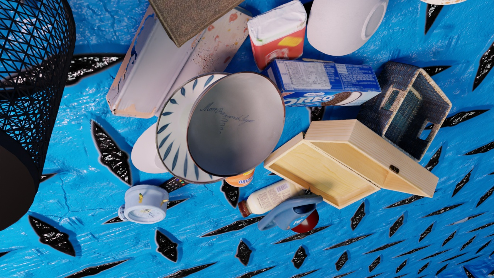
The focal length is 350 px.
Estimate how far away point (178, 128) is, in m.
0.515
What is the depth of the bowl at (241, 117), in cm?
49.2
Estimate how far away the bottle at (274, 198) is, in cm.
85.7
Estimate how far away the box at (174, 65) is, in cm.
51.5
